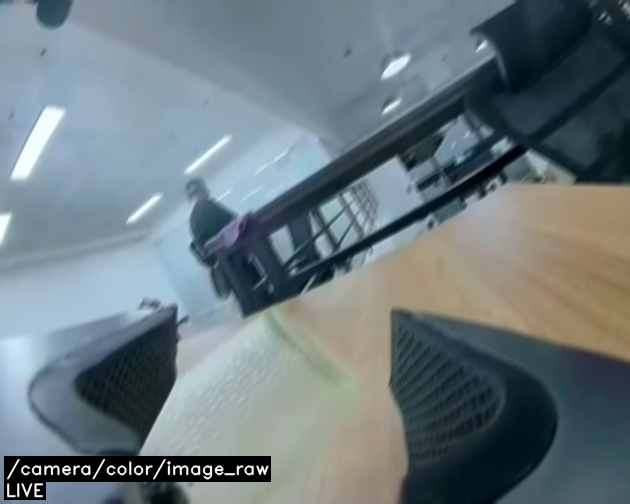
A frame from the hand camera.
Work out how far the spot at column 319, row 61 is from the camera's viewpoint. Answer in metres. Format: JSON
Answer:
{"estimate_m": 3.79}
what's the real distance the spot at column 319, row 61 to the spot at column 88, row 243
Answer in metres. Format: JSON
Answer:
{"estimate_m": 6.30}
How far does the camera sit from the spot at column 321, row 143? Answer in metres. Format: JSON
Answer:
{"estimate_m": 5.11}
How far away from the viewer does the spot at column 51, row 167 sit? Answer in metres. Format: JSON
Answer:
{"estimate_m": 2.82}
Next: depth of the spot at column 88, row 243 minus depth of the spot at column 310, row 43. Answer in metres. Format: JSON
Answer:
{"estimate_m": 1.71}
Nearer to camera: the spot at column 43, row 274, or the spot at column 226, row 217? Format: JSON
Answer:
{"estimate": "spot at column 226, row 217"}
